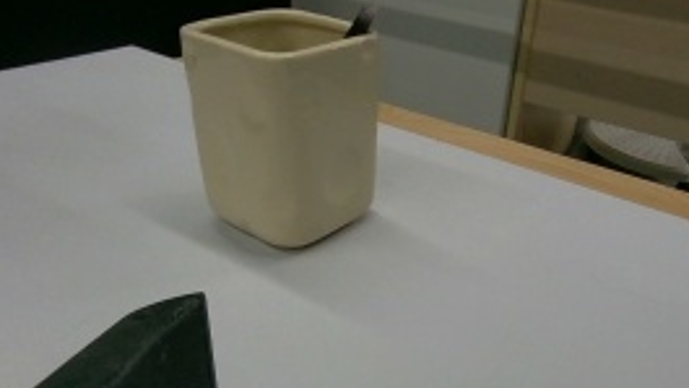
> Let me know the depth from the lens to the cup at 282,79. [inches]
Roughly 10.0 inches from the viewpoint.
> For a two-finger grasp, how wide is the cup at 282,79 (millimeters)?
About 95 millimeters across.
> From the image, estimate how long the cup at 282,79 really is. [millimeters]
It measures roughly 134 millimeters.
